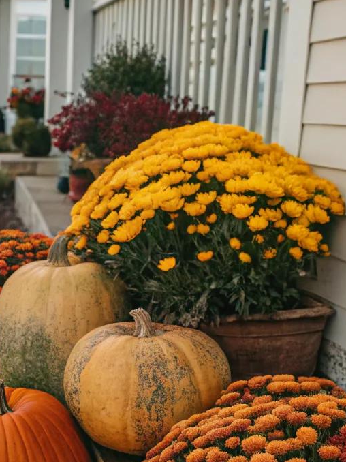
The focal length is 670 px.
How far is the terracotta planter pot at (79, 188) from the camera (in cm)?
439.8
